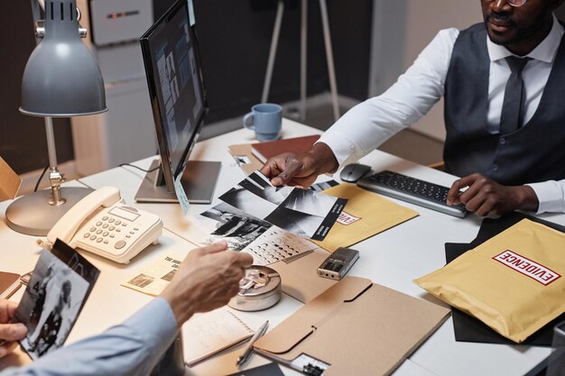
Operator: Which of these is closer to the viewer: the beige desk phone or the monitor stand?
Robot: the beige desk phone
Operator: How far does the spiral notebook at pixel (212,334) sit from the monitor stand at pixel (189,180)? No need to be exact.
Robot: 2 ft
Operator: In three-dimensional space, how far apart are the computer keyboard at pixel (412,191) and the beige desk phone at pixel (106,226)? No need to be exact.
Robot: 2 ft
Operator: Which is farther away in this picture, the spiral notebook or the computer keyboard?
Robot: the computer keyboard
